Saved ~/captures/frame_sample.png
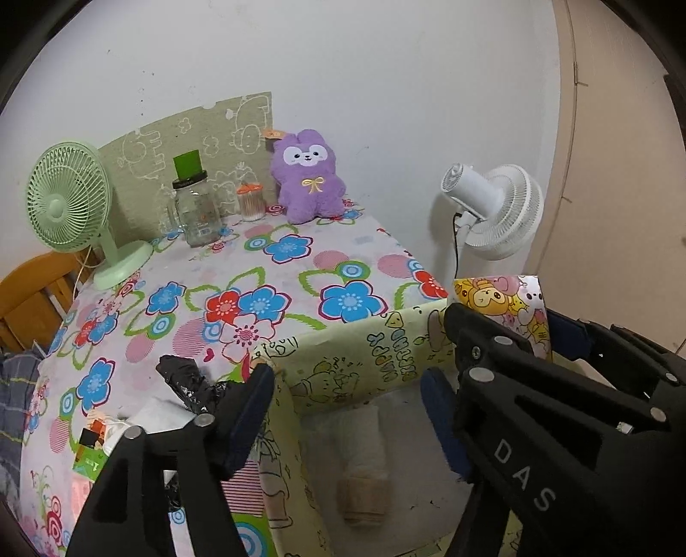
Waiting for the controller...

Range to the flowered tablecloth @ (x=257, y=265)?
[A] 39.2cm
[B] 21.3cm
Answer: [A]
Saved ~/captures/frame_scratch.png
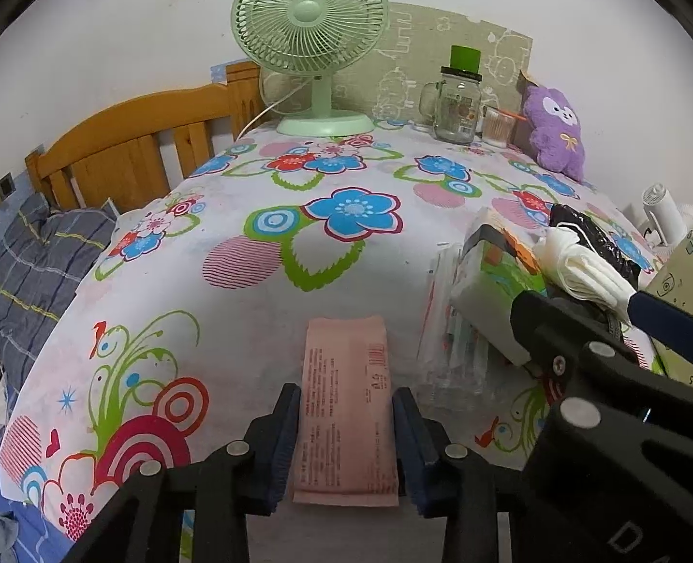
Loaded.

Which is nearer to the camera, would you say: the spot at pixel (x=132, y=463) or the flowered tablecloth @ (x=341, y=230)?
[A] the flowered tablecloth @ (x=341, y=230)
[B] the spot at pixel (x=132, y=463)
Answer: [B]
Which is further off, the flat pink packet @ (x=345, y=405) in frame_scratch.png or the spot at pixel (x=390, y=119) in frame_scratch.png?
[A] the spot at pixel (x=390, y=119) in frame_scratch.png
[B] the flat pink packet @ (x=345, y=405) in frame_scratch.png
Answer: [A]
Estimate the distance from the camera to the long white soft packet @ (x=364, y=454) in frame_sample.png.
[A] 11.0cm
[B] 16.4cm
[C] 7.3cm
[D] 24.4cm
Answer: [B]
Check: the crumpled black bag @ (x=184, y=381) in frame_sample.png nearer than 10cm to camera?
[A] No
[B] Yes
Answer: [A]
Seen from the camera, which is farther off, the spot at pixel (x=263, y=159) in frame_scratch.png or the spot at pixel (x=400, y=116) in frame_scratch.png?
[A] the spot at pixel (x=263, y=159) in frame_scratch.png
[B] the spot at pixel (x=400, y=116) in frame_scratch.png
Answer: [B]
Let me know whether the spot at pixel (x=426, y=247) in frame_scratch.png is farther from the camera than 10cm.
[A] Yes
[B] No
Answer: [A]
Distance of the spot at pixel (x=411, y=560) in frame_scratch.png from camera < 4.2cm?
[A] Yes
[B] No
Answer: [B]
